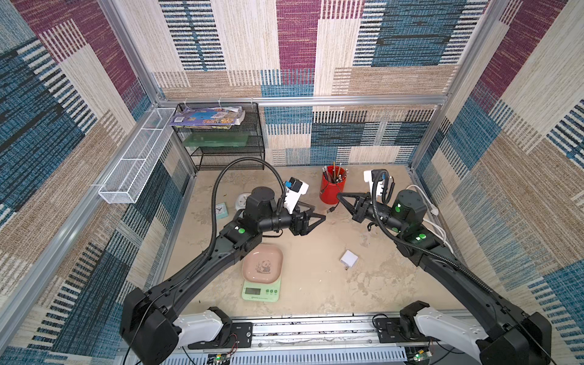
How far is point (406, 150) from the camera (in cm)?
120.4
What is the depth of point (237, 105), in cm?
94.5
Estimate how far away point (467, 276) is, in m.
0.473
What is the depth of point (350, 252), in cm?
90.3
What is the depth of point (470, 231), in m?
0.884
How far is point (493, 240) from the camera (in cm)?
77.8
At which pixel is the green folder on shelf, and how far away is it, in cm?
(194, 139), 101.5 cm
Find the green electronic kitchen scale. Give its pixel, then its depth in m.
(271, 291), 0.817 m
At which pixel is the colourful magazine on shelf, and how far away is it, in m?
(209, 116), 0.843 m
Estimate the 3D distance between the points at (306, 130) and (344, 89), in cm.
24.8
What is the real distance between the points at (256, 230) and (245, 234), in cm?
3.5
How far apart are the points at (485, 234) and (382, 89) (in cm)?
66.0
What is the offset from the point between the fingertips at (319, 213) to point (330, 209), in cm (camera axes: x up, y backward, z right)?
1.1, -2.5, 3.5
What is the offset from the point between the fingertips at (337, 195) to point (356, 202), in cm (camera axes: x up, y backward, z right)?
-2.0, 3.9, 4.6
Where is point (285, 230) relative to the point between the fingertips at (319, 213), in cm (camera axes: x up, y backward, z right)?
-4.4, 4.0, -10.0
